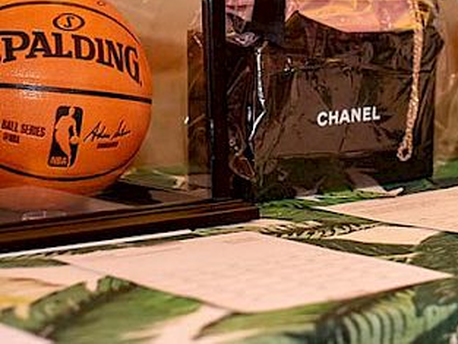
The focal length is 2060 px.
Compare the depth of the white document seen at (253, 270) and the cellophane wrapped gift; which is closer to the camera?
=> the white document
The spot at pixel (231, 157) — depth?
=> 2.19 metres
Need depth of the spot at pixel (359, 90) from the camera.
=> 2.25 metres
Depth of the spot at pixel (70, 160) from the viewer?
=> 2.02 metres
